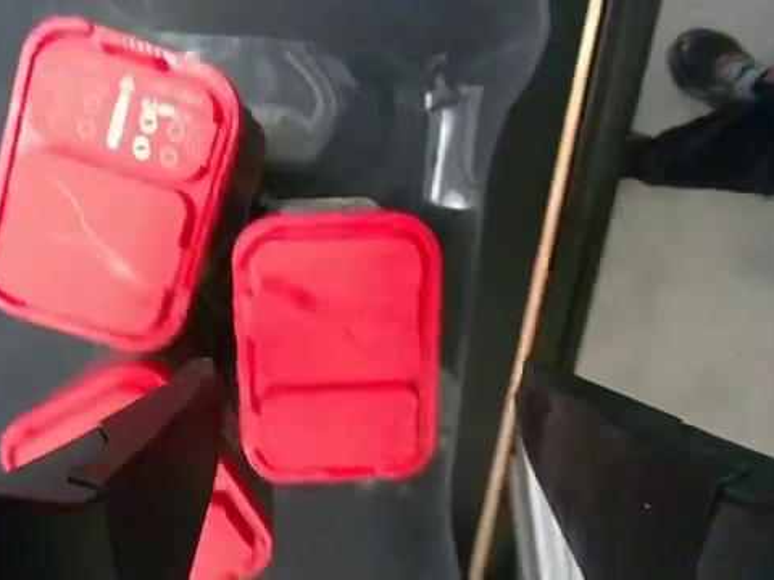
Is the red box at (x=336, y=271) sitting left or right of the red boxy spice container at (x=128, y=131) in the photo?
Right
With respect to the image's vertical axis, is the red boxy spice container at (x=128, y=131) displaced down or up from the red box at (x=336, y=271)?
Up
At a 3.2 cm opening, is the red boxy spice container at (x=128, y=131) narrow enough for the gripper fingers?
No
